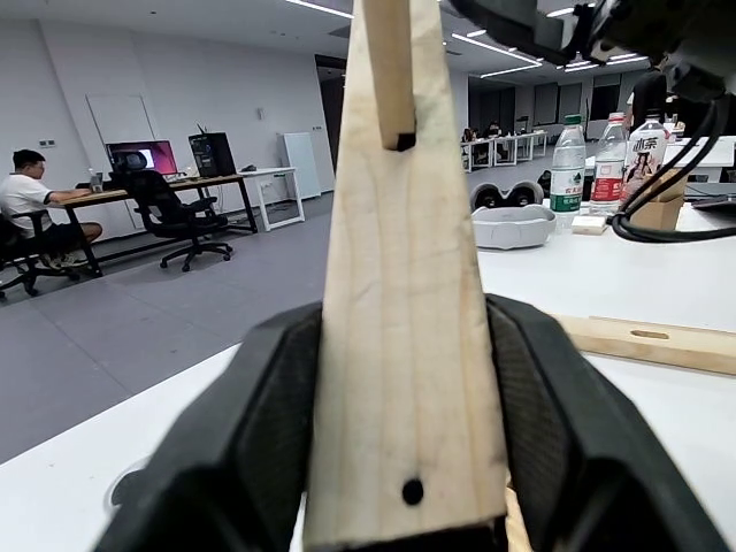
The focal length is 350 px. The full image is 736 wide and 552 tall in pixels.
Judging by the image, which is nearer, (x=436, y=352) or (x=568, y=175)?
(x=436, y=352)

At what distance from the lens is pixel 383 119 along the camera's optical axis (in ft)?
0.314

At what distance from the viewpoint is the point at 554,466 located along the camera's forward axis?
0.057 m

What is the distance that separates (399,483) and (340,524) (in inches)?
0.53

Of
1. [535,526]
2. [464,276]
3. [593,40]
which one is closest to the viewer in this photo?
[535,526]

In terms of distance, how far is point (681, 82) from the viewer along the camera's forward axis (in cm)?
17.4

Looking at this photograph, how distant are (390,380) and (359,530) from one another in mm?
29

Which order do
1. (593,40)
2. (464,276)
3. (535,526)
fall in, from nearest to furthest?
1. (535,526)
2. (464,276)
3. (593,40)

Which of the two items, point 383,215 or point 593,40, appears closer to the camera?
point 383,215

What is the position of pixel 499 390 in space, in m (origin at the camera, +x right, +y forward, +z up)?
(0.024, 0.075, -0.021)

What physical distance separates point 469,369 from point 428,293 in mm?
20

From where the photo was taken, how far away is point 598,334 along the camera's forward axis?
12.79 inches

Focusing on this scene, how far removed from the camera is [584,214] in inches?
32.14

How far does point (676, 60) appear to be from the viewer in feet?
0.536

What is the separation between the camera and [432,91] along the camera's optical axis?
0.355 ft

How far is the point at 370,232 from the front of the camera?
3.63 inches

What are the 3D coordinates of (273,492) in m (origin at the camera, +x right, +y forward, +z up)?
(-0.020, 0.061, -0.035)

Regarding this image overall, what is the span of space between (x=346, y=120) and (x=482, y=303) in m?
0.069

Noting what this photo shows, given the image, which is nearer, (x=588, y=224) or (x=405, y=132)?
(x=405, y=132)

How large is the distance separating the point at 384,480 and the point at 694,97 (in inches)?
9.51

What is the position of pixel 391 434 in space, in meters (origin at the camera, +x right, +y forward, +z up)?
(0.001, 0.072, -0.029)

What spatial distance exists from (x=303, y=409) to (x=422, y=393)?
2.5 centimetres

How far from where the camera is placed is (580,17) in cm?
18.3
